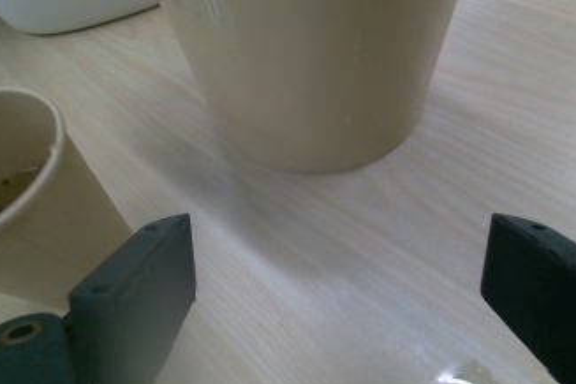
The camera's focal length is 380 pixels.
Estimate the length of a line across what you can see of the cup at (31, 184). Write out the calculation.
True size ≈ 8.1 cm
Opposite edges: (31, 92), (31, 298)
Size in pixels = 298 - 92 = 206 px
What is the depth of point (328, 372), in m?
0.161
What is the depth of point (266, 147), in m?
0.202
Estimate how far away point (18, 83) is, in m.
0.278
